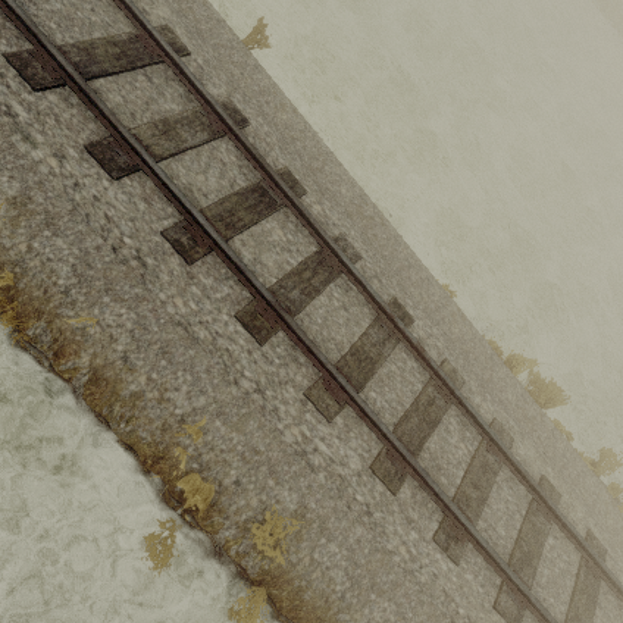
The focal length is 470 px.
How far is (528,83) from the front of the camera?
16784 mm

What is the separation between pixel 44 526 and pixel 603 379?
41.0 ft

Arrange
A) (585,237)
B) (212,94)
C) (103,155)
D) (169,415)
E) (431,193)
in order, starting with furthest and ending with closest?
(585,237) → (431,193) → (212,94) → (103,155) → (169,415)

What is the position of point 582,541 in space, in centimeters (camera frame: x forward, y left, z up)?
(764, -470, -398)

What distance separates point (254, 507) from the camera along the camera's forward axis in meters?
5.93

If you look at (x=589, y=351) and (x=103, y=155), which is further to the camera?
(x=589, y=351)

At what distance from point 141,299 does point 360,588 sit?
4.60 m

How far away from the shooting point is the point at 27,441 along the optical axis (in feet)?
19.9

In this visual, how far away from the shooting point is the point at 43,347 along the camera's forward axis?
5942 millimetres

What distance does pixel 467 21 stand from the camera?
1622 centimetres

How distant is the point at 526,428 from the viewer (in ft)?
28.0

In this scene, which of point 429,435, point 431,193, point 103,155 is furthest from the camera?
point 431,193

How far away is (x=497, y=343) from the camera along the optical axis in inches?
414

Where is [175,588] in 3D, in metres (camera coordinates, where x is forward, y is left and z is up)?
(6.08, 1.61, -3.39)

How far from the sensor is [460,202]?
1202cm

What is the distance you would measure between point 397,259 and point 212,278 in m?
3.58

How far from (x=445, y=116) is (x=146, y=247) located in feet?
34.3

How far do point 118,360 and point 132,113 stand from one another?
349 cm

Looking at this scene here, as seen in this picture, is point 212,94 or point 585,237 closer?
point 212,94

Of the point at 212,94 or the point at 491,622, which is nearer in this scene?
the point at 491,622

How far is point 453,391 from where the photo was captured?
753cm

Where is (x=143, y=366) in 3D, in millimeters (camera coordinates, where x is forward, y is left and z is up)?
(5906, 1948, -649)

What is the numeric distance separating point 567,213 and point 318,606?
13.8m
